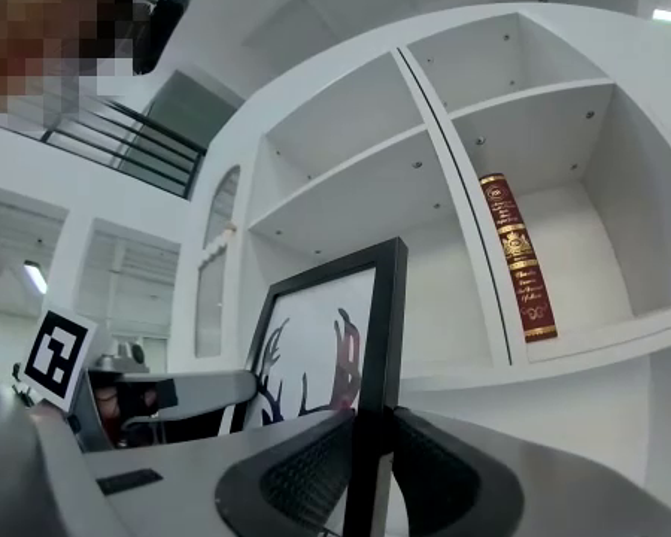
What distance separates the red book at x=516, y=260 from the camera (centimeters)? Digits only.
20.7
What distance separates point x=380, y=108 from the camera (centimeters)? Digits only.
52.2
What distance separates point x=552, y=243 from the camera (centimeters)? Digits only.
30.4
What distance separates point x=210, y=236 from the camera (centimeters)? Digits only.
61.3
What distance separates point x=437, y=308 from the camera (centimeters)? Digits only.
42.0
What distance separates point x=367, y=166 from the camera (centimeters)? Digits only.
33.9
